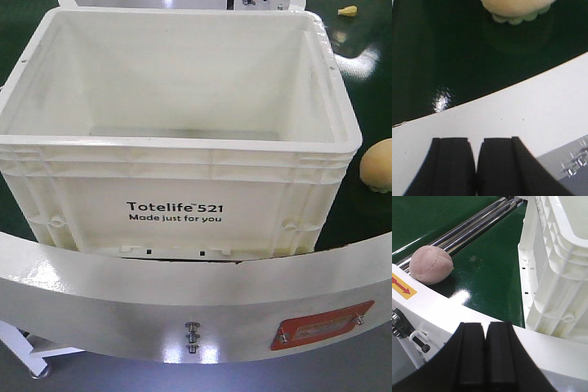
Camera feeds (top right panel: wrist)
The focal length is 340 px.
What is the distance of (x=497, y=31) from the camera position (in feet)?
1.227

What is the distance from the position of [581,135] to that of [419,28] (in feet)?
0.710

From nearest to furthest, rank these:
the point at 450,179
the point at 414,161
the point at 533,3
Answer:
1. the point at 450,179
2. the point at 414,161
3. the point at 533,3

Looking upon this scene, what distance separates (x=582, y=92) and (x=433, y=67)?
15.4 cm

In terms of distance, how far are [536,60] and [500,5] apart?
0.069 meters

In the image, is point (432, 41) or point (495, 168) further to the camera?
point (432, 41)

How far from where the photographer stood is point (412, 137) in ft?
0.895

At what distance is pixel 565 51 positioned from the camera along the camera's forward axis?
0.356 meters

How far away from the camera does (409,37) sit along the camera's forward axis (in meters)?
0.374

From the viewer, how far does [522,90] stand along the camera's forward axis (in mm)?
294

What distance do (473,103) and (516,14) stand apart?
4.54 inches

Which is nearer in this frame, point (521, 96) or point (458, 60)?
point (521, 96)

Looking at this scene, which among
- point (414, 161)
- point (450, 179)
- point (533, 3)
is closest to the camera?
point (450, 179)

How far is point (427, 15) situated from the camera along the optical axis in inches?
15.43

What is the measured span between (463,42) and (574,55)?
11.9cm

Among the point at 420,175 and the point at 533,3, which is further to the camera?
the point at 533,3

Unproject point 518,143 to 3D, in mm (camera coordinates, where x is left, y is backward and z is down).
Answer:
(-9, -108, 14)

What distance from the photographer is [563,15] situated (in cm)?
38.0

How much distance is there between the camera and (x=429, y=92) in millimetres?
334

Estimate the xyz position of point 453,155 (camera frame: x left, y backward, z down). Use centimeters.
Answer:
(1.1, -9.9, 1.7)

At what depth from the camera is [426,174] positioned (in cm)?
9.2

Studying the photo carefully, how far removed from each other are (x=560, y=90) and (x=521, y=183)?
0.684ft

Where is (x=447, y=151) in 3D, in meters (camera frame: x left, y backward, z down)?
(0.013, -0.101, 0.016)
